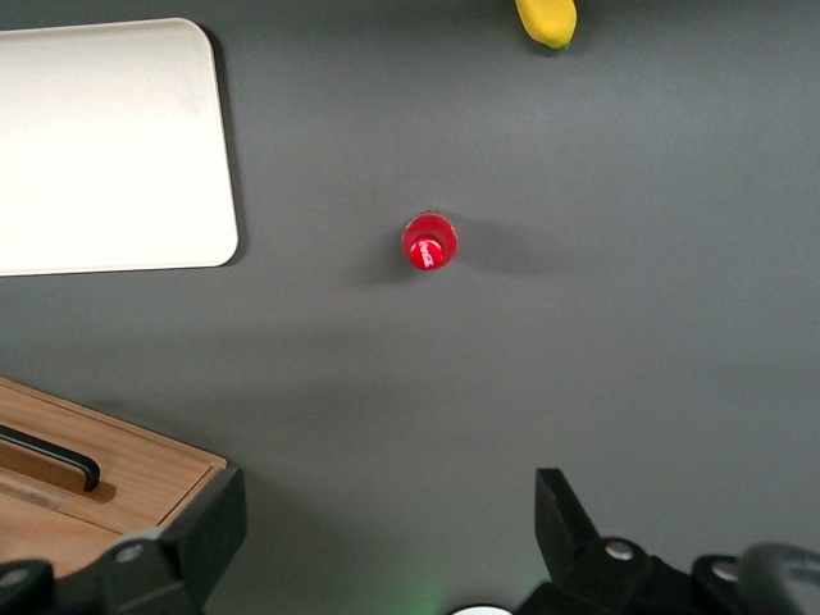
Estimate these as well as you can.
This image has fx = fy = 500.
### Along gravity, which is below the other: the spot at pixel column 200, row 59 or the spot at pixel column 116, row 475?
spot at pixel column 200, row 59

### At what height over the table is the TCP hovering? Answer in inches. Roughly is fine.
17

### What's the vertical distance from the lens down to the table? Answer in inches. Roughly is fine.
22

